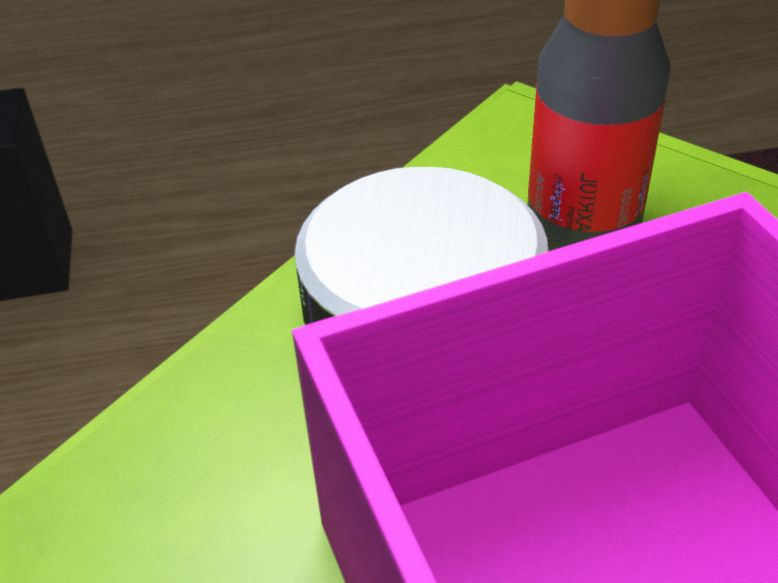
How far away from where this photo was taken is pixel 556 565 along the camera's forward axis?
27.0cm

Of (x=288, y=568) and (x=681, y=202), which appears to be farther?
(x=681, y=202)

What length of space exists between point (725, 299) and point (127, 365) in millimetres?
1679

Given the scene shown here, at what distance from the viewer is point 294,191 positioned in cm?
220.8

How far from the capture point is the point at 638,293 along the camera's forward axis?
26.2cm

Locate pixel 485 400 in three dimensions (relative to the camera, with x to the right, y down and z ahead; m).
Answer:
(0.027, 0.030, 0.268)

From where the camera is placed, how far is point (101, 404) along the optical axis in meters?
1.773

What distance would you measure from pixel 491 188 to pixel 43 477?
0.176 meters

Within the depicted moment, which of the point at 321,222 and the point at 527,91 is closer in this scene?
the point at 321,222

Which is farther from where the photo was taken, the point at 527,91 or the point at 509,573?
the point at 527,91

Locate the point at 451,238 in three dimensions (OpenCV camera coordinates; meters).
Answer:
(0.021, -0.018, 0.323)

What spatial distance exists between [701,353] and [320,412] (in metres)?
0.131

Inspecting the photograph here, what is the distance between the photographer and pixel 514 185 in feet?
1.310

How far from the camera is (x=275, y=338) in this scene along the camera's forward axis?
341mm

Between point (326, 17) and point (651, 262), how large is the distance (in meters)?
2.667

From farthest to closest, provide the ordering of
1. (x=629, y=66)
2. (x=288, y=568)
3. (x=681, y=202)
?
(x=681, y=202)
(x=629, y=66)
(x=288, y=568)

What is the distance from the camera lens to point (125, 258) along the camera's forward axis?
2.063 m

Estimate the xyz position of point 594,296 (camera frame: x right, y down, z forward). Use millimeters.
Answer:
(54, 1, 256)

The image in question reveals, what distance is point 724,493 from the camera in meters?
0.285

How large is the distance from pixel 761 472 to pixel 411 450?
0.103 m

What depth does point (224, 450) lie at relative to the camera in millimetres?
307

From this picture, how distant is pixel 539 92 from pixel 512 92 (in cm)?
11.7

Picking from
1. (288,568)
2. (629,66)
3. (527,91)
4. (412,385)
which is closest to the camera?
(412,385)
